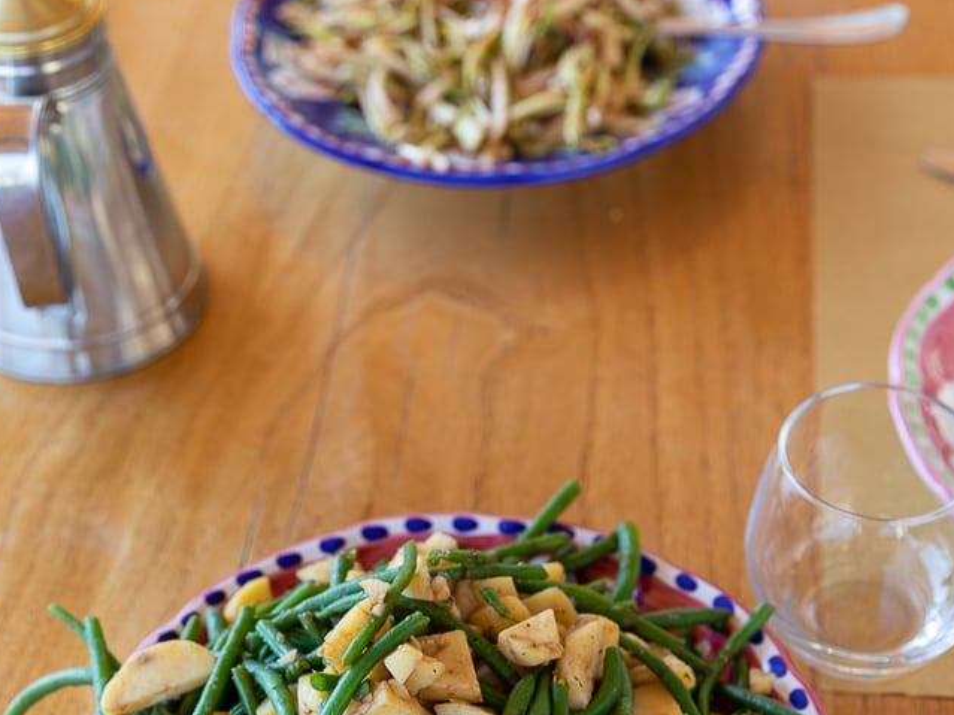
- What's the range from the camera to the clear drinking glass at pixel [871, 532] in inches? Reply in plain English.
- Its depth is about 39 in.
- Does the gap between the lens and the surface at [893, 605] exceed 94 in? (yes/no)
- no
- How far off is the surface at [544, 33] from whoever took this picture in inches? Reply in plain English.
- 48 in.
